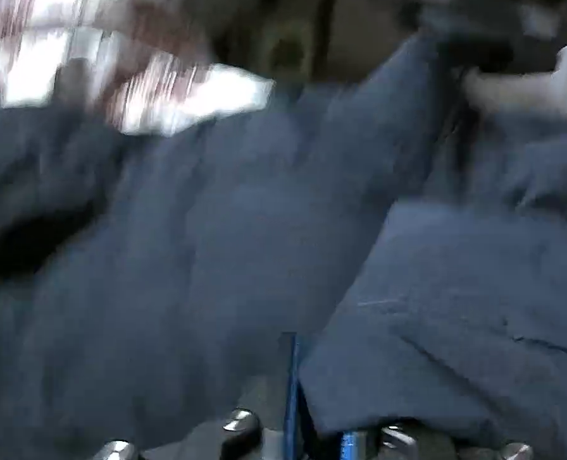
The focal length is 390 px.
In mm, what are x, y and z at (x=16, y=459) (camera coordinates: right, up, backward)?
(-128, -104, -125)

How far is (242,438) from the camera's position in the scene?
71mm

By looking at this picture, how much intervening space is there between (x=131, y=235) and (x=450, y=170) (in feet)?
0.758

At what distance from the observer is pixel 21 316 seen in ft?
0.611

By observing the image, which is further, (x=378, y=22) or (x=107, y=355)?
(x=378, y=22)

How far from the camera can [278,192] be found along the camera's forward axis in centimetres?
24.4

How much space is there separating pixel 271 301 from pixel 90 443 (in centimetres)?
11.4

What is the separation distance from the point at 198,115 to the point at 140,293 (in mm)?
262

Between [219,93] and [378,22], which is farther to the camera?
[378,22]

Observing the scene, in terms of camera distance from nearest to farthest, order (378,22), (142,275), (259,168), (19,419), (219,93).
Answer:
(19,419) → (142,275) → (259,168) → (219,93) → (378,22)

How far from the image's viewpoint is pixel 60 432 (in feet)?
0.459

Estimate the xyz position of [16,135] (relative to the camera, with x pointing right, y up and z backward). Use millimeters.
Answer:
(-224, 80, -261)

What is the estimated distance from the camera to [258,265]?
0.677 ft

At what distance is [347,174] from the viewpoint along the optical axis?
0.261 meters

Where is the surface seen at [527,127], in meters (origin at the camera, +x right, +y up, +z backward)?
(0.201, 0.088, -0.269)

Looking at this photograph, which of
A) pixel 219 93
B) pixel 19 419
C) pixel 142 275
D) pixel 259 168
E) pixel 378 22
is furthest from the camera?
pixel 378 22

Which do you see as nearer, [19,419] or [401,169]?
[19,419]

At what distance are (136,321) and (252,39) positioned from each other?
1.317 metres

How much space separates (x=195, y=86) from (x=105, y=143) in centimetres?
18.0

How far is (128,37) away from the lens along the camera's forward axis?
0.497 meters

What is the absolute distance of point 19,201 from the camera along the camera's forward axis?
23.1cm

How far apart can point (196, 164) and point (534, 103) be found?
1700 mm

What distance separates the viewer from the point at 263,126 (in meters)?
0.300
